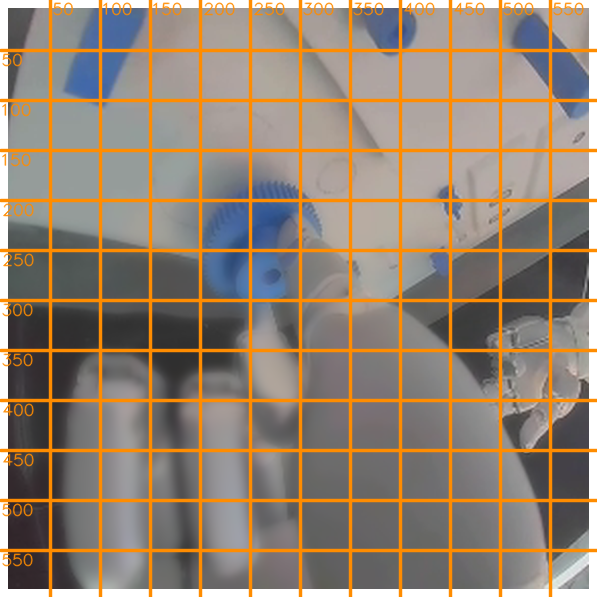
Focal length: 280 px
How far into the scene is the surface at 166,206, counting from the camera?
12.8 centimetres
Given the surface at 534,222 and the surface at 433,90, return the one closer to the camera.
The surface at 433,90
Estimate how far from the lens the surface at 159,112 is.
9.1 centimetres
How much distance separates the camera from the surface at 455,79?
9.7 centimetres
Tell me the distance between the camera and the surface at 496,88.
10.3 centimetres
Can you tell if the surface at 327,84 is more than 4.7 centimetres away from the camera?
Yes
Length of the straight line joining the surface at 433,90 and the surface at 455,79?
1.1 centimetres
